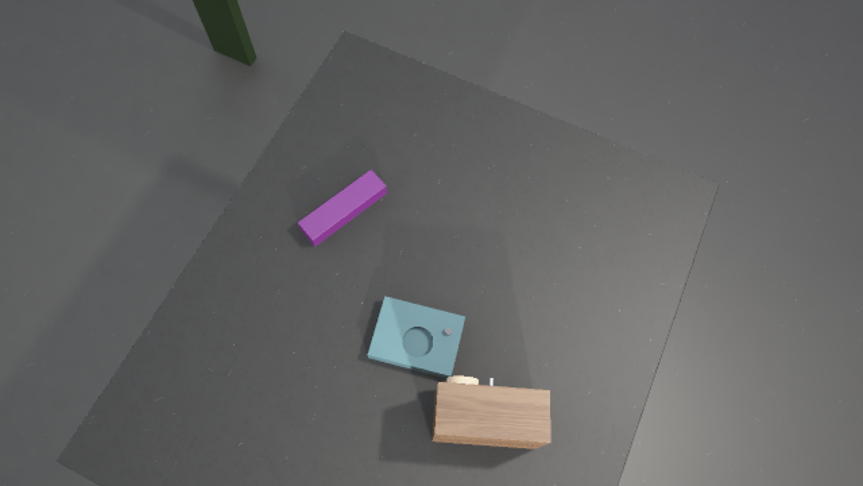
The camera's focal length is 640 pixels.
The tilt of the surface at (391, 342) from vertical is 90 degrees.
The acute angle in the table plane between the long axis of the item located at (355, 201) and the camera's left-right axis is 41 degrees.
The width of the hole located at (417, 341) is 52 millimetres.
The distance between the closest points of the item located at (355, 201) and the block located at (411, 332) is 159 millimetres.
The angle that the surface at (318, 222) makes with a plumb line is 90 degrees.
